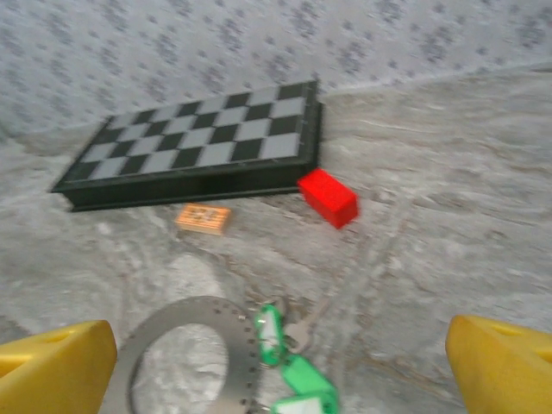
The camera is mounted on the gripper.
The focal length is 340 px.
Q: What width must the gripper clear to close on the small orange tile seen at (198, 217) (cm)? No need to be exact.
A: Roughly 3cm.
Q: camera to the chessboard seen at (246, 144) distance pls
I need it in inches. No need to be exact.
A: I'd say 16in.
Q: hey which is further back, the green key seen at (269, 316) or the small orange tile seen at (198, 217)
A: Looks like the small orange tile.
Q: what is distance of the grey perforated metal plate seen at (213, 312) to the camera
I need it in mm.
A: Its depth is about 305mm.
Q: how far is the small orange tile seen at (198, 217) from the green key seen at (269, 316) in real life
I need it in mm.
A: That's roughly 148mm.
